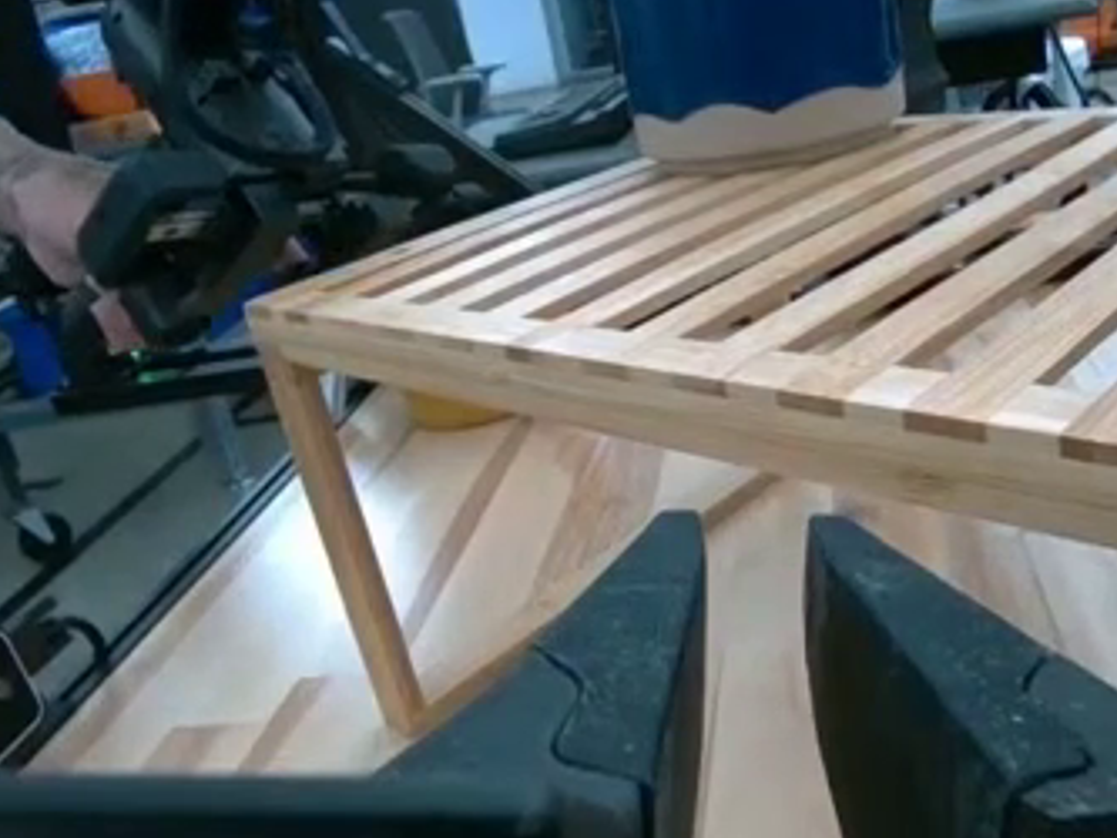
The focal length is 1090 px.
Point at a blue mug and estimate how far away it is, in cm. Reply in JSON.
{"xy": [756, 18], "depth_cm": 38.6}
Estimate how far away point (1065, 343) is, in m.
0.189
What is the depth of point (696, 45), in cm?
39.5
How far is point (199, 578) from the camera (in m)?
0.607
